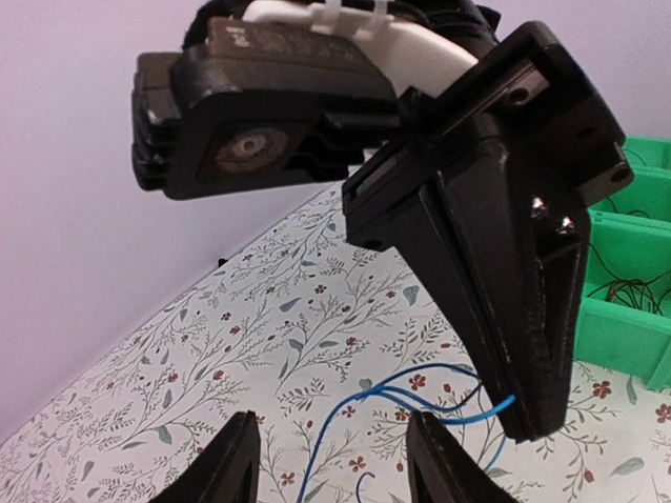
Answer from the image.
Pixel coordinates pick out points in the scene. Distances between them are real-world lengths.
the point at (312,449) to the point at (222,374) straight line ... 0.163 metres
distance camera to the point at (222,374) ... 0.397 metres
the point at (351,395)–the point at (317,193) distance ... 0.517 metres
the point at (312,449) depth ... 0.285 metres
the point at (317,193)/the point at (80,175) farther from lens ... the point at (317,193)
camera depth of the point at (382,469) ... 0.250 metres
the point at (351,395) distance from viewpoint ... 0.322 metres
